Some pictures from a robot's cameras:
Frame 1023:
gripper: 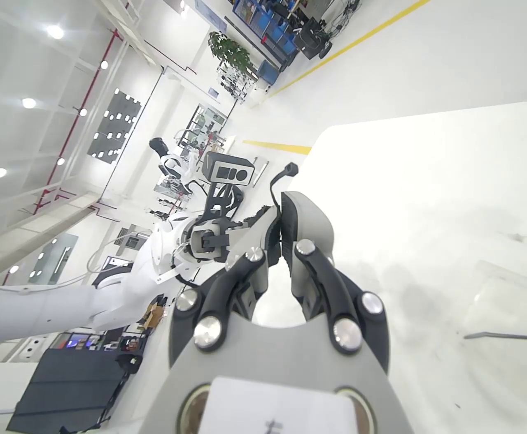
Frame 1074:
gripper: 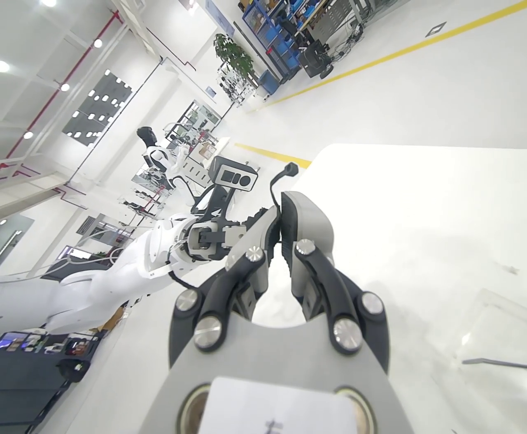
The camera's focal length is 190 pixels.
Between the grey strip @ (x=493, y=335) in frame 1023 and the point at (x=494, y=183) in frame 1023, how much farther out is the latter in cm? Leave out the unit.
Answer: 5.3
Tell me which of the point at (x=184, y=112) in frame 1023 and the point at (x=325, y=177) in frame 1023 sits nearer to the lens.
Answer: point at (x=325, y=177) in frame 1023
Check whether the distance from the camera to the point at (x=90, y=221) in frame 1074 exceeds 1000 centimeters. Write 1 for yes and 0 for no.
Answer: 0
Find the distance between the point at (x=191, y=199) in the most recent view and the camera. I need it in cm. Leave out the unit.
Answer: 289.2
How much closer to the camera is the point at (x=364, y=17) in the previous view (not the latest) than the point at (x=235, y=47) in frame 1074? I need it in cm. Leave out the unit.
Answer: 198.7
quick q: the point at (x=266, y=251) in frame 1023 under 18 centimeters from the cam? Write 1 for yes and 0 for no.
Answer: 1
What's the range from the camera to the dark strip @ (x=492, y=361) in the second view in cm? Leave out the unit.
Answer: 19.2
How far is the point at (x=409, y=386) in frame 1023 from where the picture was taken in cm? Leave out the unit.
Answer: 21.5
